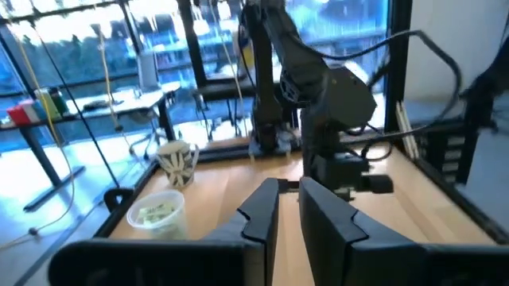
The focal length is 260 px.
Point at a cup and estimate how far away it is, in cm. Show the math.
Position in the image: (177, 160)
Edges: (172, 141), (191, 181)
Size in pixels = sqrt((191 - 172)^2 + (181 - 141)^2) = 44 px
Real size ≈ 12.0 cm
Depth = focal length * real size / size in pixels = 260 * 12.0 / 44 = 70.9 cm
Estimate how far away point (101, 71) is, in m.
3.202
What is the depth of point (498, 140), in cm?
209.6
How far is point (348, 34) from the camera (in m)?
2.989
